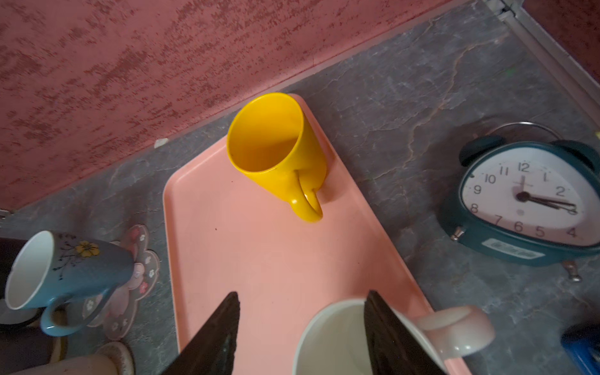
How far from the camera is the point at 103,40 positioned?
27.3 cm

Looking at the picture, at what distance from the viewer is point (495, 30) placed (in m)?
0.254

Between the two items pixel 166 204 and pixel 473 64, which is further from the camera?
pixel 166 204

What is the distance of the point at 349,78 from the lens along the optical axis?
1.014 feet

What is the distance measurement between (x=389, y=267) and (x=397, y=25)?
0.318m

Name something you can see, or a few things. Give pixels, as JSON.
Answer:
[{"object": "cream cup", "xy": [327, 339]}]

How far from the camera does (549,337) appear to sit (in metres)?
0.167

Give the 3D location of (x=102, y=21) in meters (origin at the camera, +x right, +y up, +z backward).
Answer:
(-0.241, 0.189, -0.256)

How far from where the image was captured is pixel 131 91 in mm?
345

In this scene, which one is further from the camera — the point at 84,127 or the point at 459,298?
the point at 84,127

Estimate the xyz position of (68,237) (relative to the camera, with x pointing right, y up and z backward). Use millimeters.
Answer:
(-292, -59, -271)

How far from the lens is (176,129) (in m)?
0.419

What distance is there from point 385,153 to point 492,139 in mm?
96

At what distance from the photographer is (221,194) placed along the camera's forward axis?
1.055ft

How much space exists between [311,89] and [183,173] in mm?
245

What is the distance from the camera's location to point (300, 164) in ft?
0.646

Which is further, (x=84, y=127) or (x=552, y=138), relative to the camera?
(x=84, y=127)

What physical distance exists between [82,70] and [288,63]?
0.976ft
